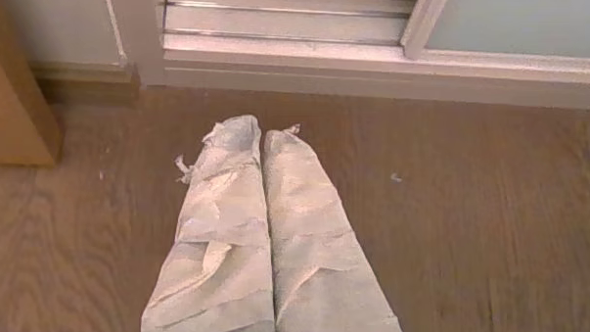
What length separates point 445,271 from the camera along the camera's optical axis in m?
0.756

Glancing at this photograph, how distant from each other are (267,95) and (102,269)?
0.305 metres

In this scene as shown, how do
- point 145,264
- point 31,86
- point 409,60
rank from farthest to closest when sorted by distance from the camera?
1. point 409,60
2. point 145,264
3. point 31,86

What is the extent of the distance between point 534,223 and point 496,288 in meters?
0.097

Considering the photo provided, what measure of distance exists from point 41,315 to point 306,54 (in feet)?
1.426

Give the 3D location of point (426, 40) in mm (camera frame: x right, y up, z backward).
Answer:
(147, 144, -765)

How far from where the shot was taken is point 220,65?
2.571 feet

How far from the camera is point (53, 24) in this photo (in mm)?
663

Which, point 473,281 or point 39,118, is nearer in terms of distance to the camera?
point 39,118

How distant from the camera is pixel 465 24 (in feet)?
2.441

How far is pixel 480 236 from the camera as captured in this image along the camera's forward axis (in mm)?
780

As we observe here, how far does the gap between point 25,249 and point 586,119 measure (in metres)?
0.712

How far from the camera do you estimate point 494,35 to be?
0.767 metres

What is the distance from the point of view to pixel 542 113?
86.1cm

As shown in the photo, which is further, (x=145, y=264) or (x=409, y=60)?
(x=409, y=60)

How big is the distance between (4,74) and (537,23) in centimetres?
56.3

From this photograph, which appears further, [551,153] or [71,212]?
[551,153]

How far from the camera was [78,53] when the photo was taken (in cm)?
71.8

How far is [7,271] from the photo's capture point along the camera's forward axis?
2.259 ft

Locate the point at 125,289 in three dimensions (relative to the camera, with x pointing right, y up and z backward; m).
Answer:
(-0.193, -0.140, -0.700)

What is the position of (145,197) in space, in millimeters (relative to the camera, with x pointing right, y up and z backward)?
(-181, -38, -747)

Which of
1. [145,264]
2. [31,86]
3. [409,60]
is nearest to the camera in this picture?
[31,86]

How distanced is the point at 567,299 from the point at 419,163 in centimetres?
22.1
